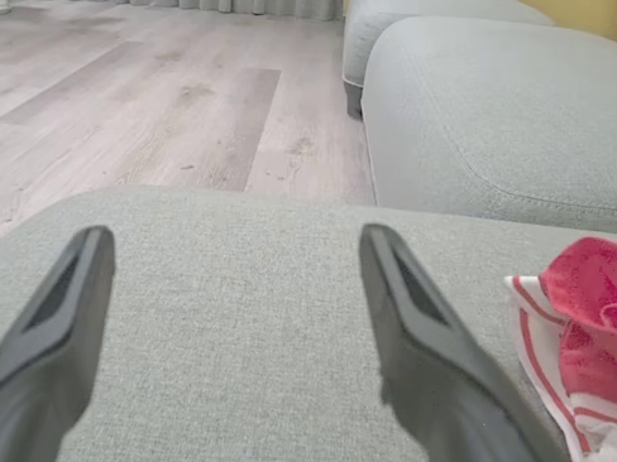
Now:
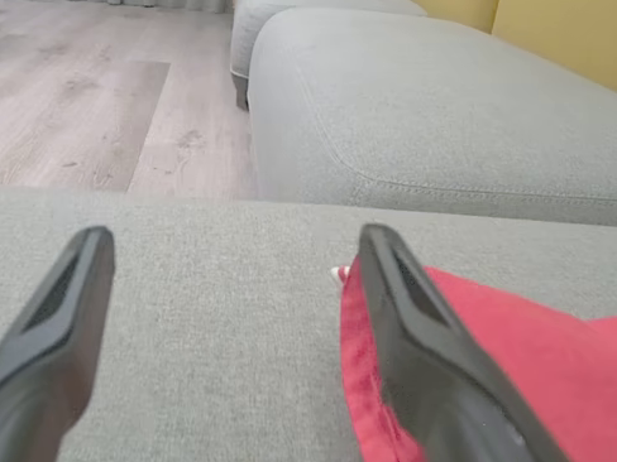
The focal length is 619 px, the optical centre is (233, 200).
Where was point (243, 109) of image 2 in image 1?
[355, 117]
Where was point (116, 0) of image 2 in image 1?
[227, 8]
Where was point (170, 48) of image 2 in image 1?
[280, 56]
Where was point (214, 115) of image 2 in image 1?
[325, 123]
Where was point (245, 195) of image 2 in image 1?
[359, 203]
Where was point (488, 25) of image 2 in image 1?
out of view
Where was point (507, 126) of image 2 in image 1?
out of view
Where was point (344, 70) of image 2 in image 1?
[473, 81]
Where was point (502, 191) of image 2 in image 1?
out of view
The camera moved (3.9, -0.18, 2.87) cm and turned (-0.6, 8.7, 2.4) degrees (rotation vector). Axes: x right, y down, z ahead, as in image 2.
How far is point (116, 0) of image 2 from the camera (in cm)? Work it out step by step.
Same point in image 1: (227, 8)
Lens distortion: small
Without the rotation = (227, 8) rotated by (0.6, -8.7, -2.4) degrees = (124, 1)
Parallax in x = 124 - 116 = 8 px, too small to triangulate
Depth ≈ 355.7 cm
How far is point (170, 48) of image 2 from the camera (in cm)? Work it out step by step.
Same point in image 1: (280, 56)
Lens distortion: small
Without the rotation = (280, 56) rotated by (0.6, -8.7, -2.4) degrees = (180, 49)
Parallax in x = 180 - 170 = 10 px
Pixels from centre = 180 - 233 = -53 px
Depth = (focal length · move right - pixels from centre · move ahead) / parallax = (619 · 3.9 - (-53) · 2.87) / 10 = (2414.1 - (-152.11)) / 10 = 2566.21 / 10 = 256.6 cm
